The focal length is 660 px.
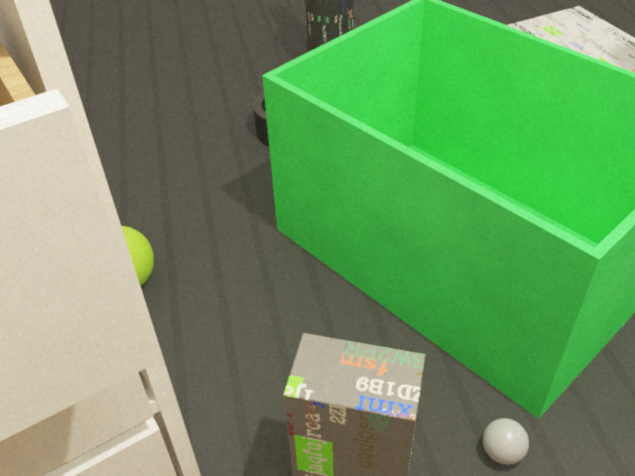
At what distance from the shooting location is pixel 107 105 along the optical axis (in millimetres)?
1065

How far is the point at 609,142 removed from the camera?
72.4cm

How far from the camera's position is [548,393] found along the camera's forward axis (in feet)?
2.007

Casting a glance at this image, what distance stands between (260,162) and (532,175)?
0.368 m

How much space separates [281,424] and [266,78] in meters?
0.350

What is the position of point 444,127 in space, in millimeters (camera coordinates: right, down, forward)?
(170, -148, 895)

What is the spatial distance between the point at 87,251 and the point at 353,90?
598 mm

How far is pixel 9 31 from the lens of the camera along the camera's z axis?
1.071 ft

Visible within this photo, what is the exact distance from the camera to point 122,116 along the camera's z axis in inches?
41.00

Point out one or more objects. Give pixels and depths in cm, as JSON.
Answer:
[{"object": "box", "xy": [351, 408], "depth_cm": 48.4}, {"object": "ball", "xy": [505, 441], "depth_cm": 58.6}]

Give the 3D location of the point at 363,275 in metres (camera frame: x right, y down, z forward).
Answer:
(0.052, 0.042, 0.746)

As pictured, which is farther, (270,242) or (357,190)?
(270,242)

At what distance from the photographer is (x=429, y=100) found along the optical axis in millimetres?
890

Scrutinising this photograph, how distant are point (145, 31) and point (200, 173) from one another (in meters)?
0.463

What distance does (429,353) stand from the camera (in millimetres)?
700

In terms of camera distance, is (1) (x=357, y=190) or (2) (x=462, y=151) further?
(2) (x=462, y=151)

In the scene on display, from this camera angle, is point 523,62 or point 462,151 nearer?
point 523,62

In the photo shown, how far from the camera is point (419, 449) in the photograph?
2.041 feet
